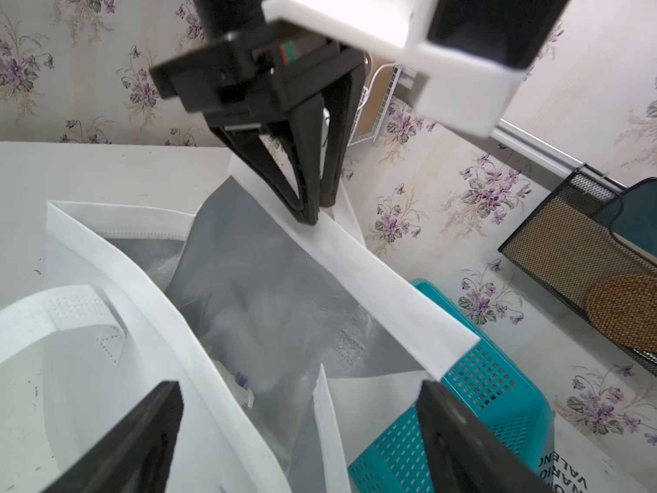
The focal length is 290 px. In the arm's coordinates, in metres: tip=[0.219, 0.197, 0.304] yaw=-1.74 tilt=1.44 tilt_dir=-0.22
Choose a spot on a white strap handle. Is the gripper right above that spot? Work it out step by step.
White strap handle: at (62, 308)
Going straight down, the gripper lands at: (251, 461)
Gap right in the picture ≈ -0.096 m
Gap up in the picture ≈ 0.038 m
Picture right, in the arm's axes = (cos(yaw), sin(yaw)) = (cos(-1.74), sin(-1.74)) = (-0.168, -0.986)
Picture up, in the arm's axes = (-sin(yaw), cos(yaw)) = (0.986, -0.168)
Move = gap right × picture right + gap up × picture up = -0.096 × (-0.168, -0.986) + 0.038 × (0.986, -0.168) = (0.054, 0.088) m
New position = tip + move = (0.219, 0.197) + (0.054, 0.088) = (0.273, 0.285) m
Length of the move = √(0.054² + 0.088²) = 0.103 m
Lined up (within 0.02 m)? 0.103 ≥ 0.02, so no
